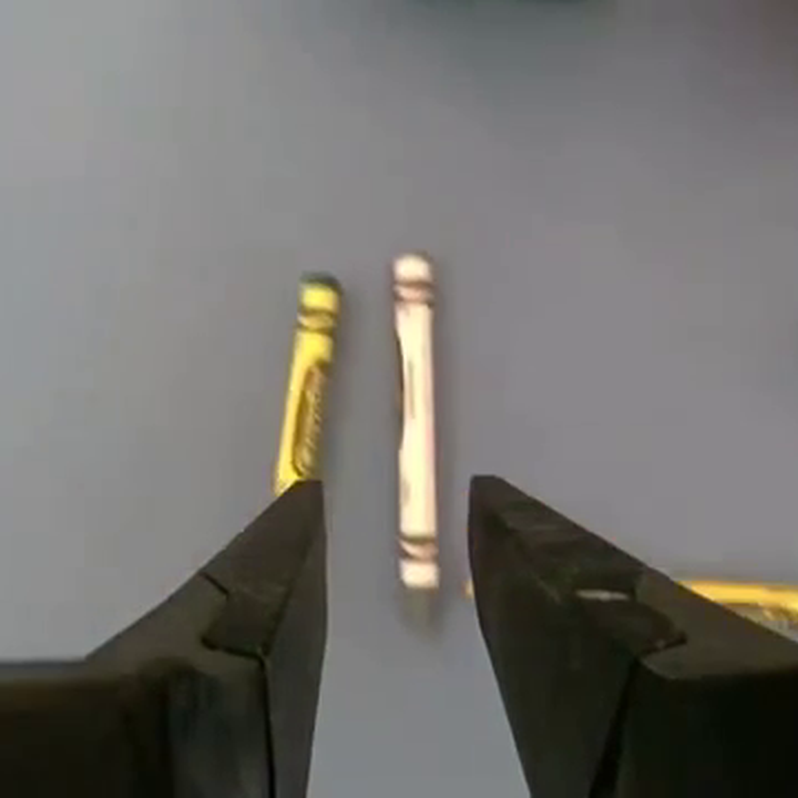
Is the arm lined up on the yellow crayon at pixel (320, 295), give or take 0.05m? Answer yes or no. Answer: yes
From the tips of the fingers, how far forward along the approach axis is the yellow crayon at pixel (320, 295) in m? Answer: about 0.075m
